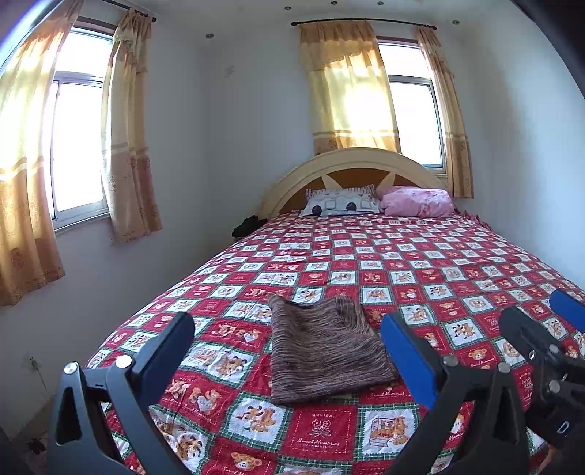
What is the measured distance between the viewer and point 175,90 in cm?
146.3

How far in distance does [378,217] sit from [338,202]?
0.358 metres

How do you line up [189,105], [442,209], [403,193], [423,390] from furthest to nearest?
[189,105]
[403,193]
[442,209]
[423,390]

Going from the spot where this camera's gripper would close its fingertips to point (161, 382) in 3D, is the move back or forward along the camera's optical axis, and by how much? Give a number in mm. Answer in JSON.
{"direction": "back", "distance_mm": 60}

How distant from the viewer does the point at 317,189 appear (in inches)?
75.53

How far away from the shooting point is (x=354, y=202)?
63.92 inches

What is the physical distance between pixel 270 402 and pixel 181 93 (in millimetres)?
2313

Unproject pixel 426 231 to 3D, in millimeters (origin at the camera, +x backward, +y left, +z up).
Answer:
(-1059, -777, 98)

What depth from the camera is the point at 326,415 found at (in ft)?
0.821

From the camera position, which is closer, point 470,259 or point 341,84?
point 470,259

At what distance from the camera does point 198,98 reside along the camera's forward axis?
1805 mm

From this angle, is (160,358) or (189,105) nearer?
(160,358)

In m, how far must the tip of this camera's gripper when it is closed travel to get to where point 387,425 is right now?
0.261

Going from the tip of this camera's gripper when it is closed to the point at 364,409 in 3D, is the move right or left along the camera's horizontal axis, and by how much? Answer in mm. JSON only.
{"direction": "right", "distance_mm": 114}

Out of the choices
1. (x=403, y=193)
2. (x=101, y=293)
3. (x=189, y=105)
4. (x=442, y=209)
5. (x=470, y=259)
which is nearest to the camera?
(x=470, y=259)

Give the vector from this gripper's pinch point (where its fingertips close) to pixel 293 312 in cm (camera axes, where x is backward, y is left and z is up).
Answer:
(-33.4, -1.5, -10.0)

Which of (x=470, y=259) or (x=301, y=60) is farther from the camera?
(x=301, y=60)

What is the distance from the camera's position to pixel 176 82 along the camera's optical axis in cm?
144.3

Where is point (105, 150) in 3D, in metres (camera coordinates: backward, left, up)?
(-0.915, 1.083, 0.592)

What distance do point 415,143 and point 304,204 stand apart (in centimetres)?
125.6

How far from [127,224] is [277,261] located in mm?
964

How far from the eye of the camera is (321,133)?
1.798 meters

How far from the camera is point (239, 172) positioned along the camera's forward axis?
2141 millimetres

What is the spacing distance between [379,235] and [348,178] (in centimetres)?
94.5

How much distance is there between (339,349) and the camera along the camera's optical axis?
349 millimetres

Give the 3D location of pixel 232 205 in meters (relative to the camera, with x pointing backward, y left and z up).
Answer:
(-2.248, 0.552, 0.446)

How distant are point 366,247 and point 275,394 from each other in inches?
30.52
